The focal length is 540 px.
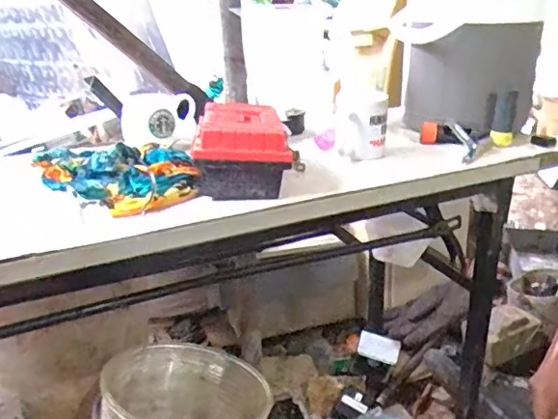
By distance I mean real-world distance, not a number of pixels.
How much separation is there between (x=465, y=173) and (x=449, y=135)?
0.426 feet

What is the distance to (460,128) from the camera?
0.929m

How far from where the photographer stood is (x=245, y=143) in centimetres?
66.6

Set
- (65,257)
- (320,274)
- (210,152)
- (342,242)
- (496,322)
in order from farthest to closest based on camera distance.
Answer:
(320,274)
(496,322)
(342,242)
(210,152)
(65,257)

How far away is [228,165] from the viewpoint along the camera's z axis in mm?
673

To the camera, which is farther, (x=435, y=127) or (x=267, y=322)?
(x=267, y=322)

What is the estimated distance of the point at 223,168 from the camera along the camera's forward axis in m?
0.674

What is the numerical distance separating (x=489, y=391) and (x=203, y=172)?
2.747 feet

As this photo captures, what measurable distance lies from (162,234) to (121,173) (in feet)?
0.484

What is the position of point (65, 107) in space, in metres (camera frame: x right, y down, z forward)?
(-0.455, -0.216, 1.155)

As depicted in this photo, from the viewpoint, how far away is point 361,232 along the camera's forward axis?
42.23 inches

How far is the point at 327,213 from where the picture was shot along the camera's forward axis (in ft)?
2.422

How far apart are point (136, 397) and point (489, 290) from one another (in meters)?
0.680

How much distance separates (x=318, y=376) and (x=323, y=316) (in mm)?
281

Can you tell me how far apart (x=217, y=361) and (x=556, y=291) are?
1014mm

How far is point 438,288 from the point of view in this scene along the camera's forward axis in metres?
1.462

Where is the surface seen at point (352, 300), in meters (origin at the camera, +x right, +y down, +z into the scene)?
(0.210, 0.261, 1.553)

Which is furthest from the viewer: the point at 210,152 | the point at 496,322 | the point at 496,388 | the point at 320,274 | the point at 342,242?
the point at 320,274

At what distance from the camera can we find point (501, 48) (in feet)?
2.892

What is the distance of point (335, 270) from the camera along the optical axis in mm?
1527

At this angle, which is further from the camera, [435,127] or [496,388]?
[496,388]

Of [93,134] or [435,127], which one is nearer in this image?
[435,127]

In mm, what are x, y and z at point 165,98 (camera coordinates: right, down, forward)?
(-185, -179, 881)
